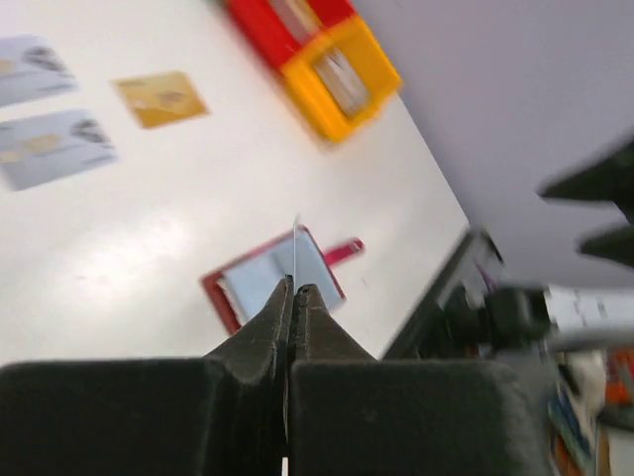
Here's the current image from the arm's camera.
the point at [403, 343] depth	53.5 cm
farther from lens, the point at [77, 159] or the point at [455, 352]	the point at [455, 352]
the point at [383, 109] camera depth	71.0 cm
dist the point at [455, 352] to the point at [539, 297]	15.4 cm
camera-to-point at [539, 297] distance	50.9 cm
